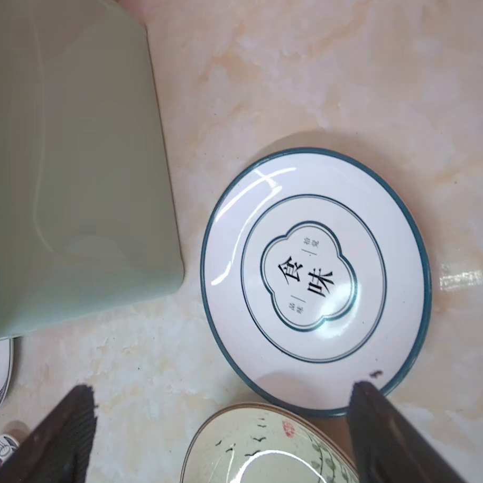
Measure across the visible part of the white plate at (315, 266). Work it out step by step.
Physical size ≈ 17.8 cm
Edges: (211, 330), (418, 230)
Size in pixels = √((418 − 211)² + (330 − 230)²) = 230 px
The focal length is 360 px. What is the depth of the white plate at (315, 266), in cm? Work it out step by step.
Depth = focal length × physical size / size in pixels = 360 × 17.8 / 230 = 27.9 cm
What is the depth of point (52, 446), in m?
0.08
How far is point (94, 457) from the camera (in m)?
0.41
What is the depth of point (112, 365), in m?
0.41
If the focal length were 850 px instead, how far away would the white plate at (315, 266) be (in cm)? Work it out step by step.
Depth = focal length × physical size / size in pixels = 850 × 17.8 / 230 = 65.8 cm
